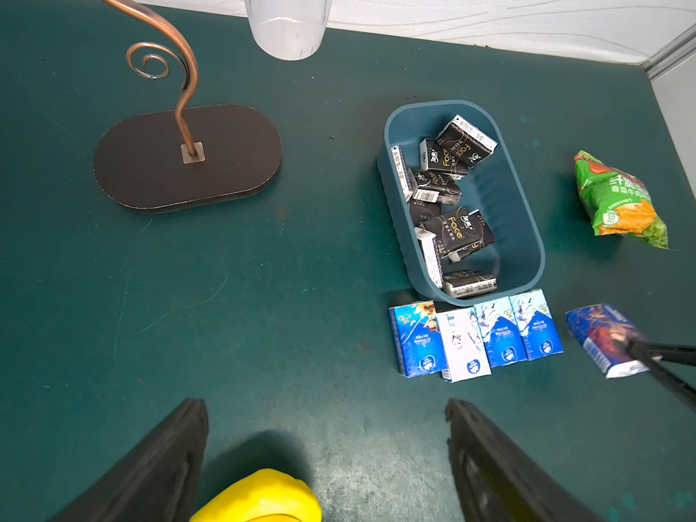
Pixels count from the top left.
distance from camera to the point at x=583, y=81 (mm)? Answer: 545
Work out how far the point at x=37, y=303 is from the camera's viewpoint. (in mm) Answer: 282
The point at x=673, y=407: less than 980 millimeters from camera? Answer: Yes
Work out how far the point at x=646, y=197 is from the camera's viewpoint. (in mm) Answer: 429
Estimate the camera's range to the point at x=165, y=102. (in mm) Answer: 358
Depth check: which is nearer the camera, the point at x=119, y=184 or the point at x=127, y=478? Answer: point at x=127, y=478
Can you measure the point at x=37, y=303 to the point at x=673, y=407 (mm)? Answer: 792
